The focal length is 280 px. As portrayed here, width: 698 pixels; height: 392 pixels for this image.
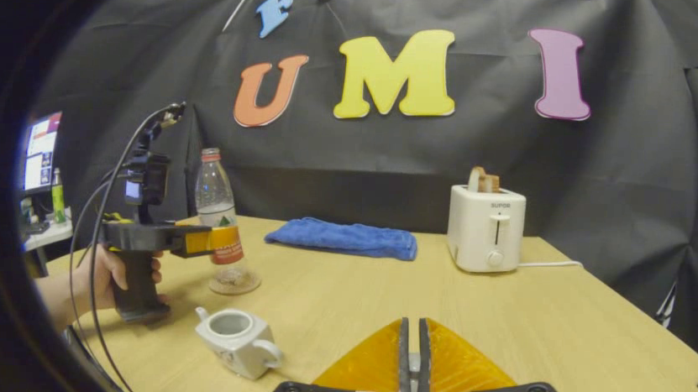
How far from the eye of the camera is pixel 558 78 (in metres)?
0.443

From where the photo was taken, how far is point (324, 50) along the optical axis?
79.4cm

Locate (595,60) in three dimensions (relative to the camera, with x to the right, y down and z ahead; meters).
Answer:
(0.588, -0.422, 0.374)

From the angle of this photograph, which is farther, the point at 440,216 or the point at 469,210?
the point at 440,216

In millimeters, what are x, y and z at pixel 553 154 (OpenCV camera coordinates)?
(490, -123, 510)

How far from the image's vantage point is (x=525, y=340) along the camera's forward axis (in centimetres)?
21.3

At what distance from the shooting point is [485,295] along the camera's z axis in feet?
1.144

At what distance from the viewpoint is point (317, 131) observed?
0.801 meters

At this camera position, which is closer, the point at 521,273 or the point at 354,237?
the point at 521,273

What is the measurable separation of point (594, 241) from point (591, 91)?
455 millimetres

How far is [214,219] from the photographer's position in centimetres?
35.3

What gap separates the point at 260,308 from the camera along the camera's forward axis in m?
0.331

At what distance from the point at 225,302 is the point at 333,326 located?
16.9 cm

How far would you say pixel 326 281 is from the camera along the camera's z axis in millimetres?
435

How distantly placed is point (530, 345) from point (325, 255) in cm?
43.7

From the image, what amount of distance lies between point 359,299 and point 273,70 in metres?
0.928

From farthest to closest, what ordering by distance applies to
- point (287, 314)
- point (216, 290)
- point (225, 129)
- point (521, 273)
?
1. point (225, 129)
2. point (521, 273)
3. point (216, 290)
4. point (287, 314)

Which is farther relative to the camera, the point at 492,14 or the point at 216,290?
the point at 492,14

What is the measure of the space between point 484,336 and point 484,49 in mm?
746

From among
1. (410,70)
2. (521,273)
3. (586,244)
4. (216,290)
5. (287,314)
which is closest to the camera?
(287,314)

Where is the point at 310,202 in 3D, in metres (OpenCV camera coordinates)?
(-0.121, 0.023, 0.824)

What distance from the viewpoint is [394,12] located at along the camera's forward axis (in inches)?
26.59

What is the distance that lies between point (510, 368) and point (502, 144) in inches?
22.52
